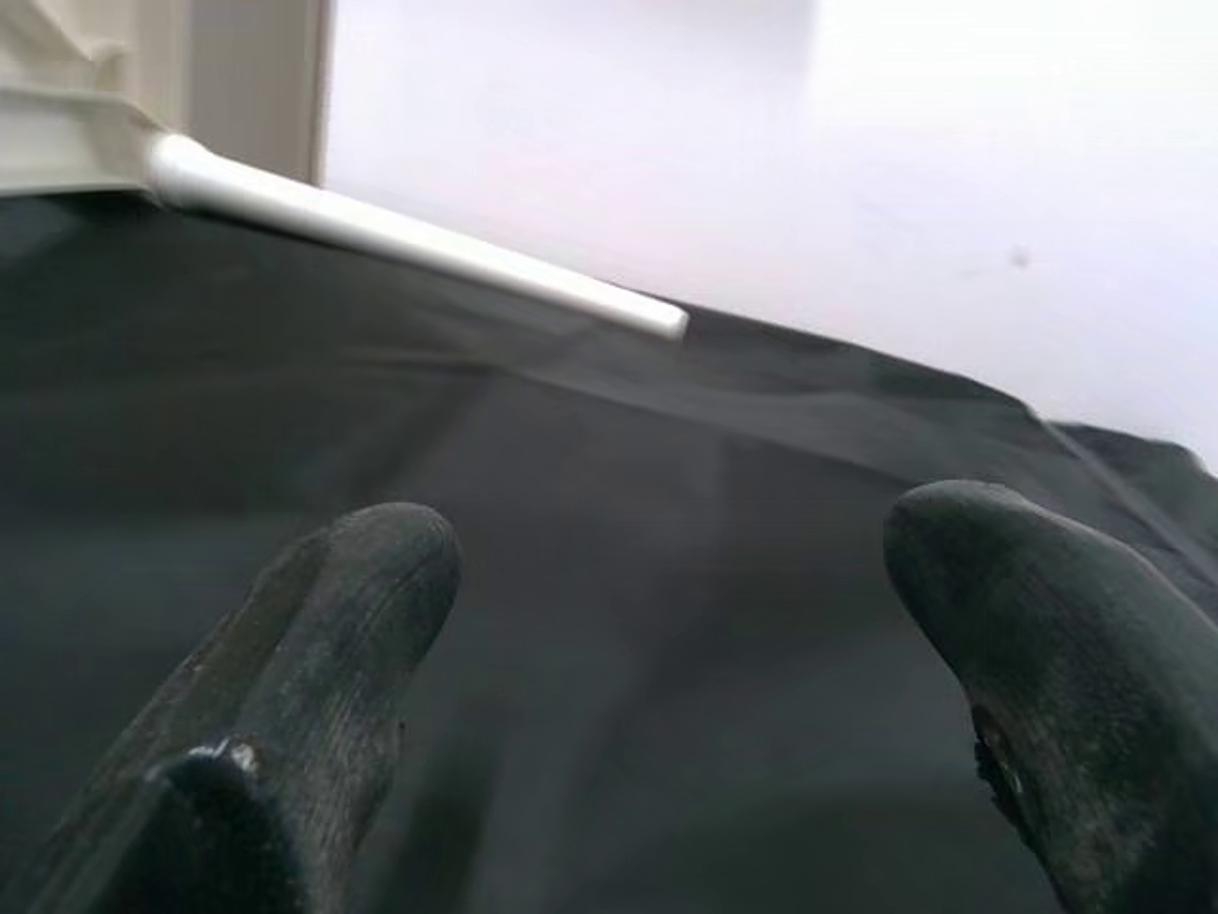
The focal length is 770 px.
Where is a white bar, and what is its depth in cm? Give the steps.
Pixel: (187, 176)
Opposite edges: (148, 160), (641, 330)
Span in the image = √((641 − 148)² + (330 − 160)²) = 521 px
Real span ≈ 33.8 cm
Depth = focal length × real span / span in the image = 770 × 33.8 / 521 = 50.0 cm
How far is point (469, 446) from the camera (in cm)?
26.8
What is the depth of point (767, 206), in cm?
55.4
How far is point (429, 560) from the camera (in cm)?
8.9
